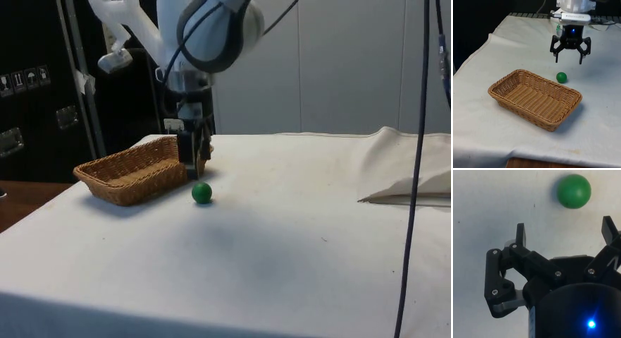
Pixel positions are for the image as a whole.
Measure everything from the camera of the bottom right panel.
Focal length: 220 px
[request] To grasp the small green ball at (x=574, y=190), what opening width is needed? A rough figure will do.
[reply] 4cm.
